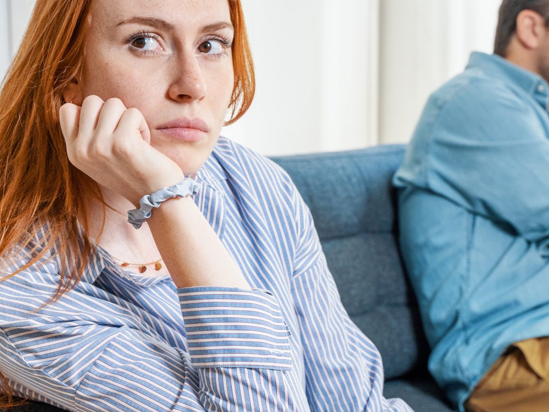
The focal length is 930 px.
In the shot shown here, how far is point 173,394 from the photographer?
2.92 ft

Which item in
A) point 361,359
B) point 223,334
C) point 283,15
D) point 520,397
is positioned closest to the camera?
point 223,334

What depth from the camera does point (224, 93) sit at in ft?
3.43

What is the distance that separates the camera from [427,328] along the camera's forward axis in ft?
6.19

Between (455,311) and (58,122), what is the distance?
3.53ft

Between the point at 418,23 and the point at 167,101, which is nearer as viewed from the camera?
the point at 167,101

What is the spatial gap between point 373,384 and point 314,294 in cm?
15

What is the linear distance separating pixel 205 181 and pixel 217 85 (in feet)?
0.49

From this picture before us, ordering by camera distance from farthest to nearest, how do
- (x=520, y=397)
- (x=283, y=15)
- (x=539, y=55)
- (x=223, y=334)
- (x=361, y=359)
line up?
(x=283, y=15) > (x=539, y=55) > (x=520, y=397) > (x=361, y=359) > (x=223, y=334)

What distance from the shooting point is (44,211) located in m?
0.97

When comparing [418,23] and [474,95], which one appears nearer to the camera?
[474,95]

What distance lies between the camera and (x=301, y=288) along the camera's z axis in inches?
46.1

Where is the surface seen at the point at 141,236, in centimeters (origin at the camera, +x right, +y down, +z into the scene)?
(-15, 4, 109)

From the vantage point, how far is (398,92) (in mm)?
3524

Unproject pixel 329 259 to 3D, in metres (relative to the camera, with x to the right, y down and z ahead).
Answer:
(0.11, 0.10, 1.80)

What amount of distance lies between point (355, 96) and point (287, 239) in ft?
7.65

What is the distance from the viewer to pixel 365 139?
350cm

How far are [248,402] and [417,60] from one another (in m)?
2.67

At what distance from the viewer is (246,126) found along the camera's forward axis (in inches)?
127

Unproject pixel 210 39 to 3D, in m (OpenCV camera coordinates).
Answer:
(-0.07, -0.18, 1.03)

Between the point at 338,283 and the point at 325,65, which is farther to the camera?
the point at 325,65

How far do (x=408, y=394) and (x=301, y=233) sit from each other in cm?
74

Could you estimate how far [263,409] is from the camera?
2.91 feet
